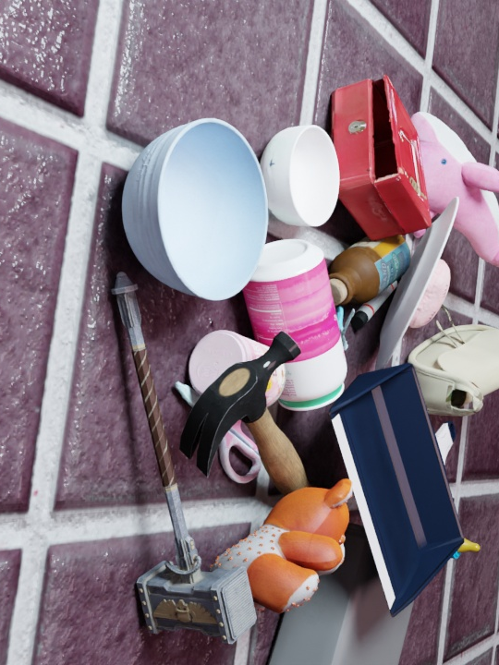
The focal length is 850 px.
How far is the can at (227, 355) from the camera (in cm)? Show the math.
Edges: (189, 357), (285, 375)
Actual size parallel to the image plane ≈ 9.4 cm
Size in pixels = √((285 - 189)² + (375 - 357)²) = 98 px
Distance from the camera = focal length · actual size / size in pixels = 850 · 9.4 / 98 = 81.5 cm
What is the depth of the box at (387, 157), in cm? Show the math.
Edges: (363, 79), (389, 237)
Actual size parallel to the image plane ≈ 18.9 cm
Size in pixels = √((389 - 363)² + (237 - 79)²) = 160 px
Distance from the camera = focal length · actual size / size in pixels = 850 · 18.9 / 160 = 100.4 cm
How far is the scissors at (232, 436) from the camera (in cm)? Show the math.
Edges: (183, 383), (243, 484)
Actual size parallel to the image plane ≈ 11.7 cm
Size in pixels = √((243 - 183)² + (484 - 383)²) = 117 px
Distance from the camera = focal length · actual size / size in pixels = 850 · 11.7 / 117 = 85.0 cm
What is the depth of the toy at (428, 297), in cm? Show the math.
Edges: (444, 260), (414, 328)
Actual size parallel to the image plane ≈ 10.7 cm
Size in pixels = √((444 - 414)² + (328 - 260)²) = 74 px
Distance from the camera = focal length · actual size / size in pixels = 850 · 10.7 / 74 = 122.9 cm
